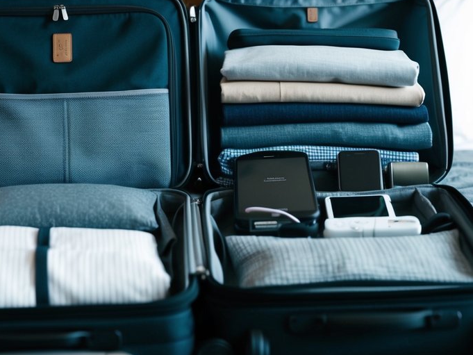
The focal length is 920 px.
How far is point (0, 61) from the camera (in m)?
1.488
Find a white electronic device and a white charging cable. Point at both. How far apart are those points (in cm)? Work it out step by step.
White electronic device: at (371, 227), depth ≈ 124.5 cm
White charging cable: at (272, 212), depth ≈ 126.8 cm
Difference in the image plane ≈ 13.3 cm
Depth difference = 126.8 - 124.5 = 2.3 cm
Total distance = sqrt(difference in the image plane^2 + depth difference^2) = sqrt(13.3^2 + 2.3^2) = 13.5 cm
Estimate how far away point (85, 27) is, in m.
1.497
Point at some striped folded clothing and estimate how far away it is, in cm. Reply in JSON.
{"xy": [59, 269], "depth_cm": 112.4}
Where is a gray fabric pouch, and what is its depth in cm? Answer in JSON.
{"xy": [62, 208], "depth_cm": 125.2}
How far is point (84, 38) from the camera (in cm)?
149.4
